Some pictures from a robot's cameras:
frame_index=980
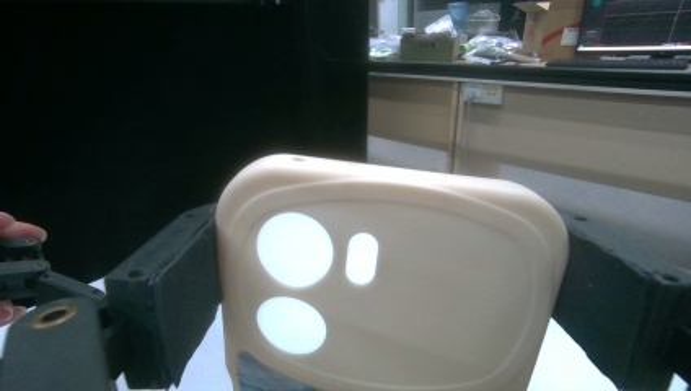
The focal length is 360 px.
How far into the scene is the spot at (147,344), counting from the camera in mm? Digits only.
65
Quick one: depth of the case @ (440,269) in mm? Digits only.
80
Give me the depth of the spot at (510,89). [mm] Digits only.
1476
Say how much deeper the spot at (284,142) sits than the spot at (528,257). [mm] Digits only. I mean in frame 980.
1423
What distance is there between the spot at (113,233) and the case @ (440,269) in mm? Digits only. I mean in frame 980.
1054
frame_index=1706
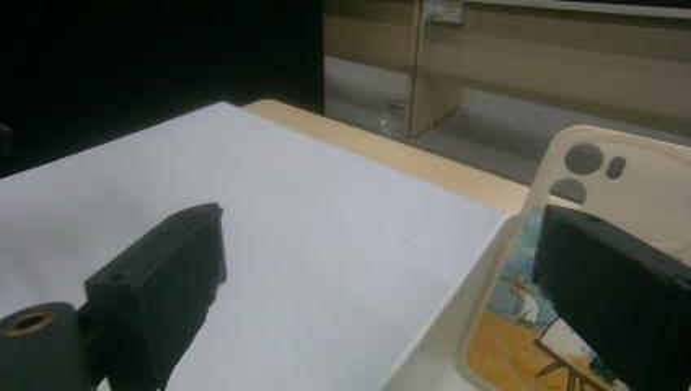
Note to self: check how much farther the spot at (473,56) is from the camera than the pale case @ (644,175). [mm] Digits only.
1355
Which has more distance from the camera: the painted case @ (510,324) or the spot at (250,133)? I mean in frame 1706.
spot at (250,133)
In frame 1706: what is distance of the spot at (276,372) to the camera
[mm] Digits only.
239
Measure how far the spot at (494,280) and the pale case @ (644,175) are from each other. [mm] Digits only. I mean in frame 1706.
98
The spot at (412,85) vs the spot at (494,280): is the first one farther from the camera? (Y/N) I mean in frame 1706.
Y
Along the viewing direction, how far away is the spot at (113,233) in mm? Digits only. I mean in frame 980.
921
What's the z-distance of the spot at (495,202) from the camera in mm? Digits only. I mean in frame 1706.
412
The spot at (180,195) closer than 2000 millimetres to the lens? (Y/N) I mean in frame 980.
Y
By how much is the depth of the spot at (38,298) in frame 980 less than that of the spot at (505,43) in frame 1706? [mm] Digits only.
1228
